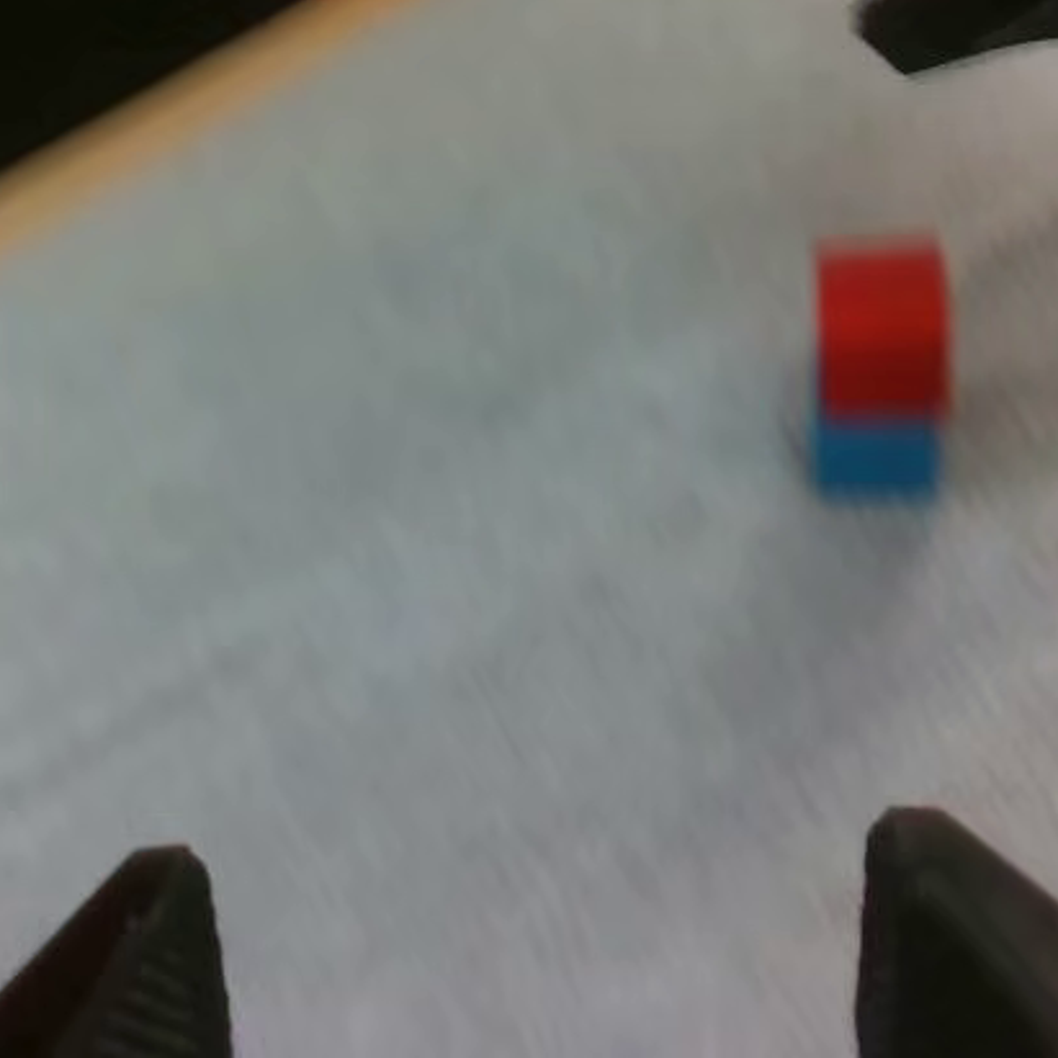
Can you estimate how wide the red cube at (881, 328) actually is? Answer in cm. Format: JSON -> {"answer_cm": 3.8}
The red cube at (881, 328) — real length? Answer in cm. Format: JSON -> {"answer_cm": 5.8}
In this picture, how far from the camera is the blue cube at (879, 454)? Answer in cm. Format: JSON -> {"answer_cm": 51.7}
